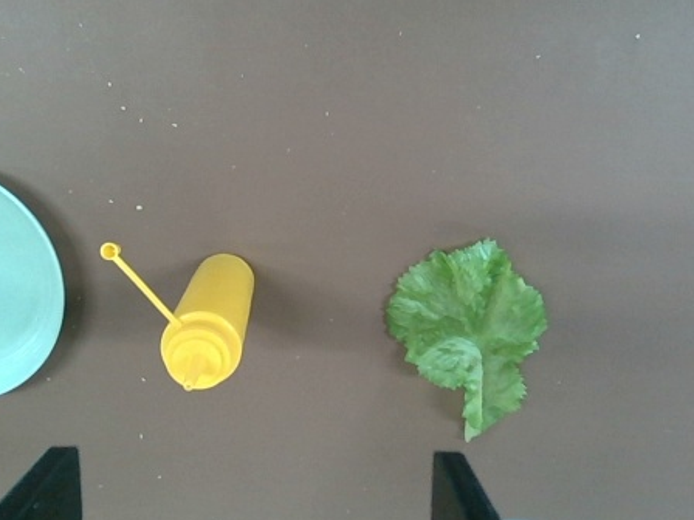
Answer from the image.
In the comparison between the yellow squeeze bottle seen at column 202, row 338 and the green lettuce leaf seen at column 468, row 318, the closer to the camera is the yellow squeeze bottle.
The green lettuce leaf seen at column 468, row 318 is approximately 112mm in width.
